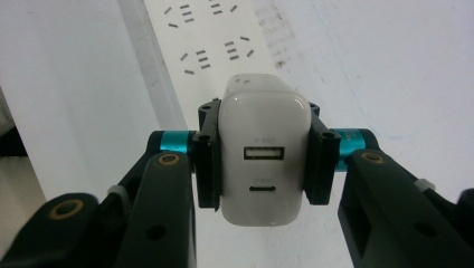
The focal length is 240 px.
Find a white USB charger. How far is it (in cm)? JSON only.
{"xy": [264, 162], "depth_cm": 9.4}
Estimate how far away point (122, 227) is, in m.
0.062
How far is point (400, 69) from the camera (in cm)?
25.2
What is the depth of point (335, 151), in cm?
8.4
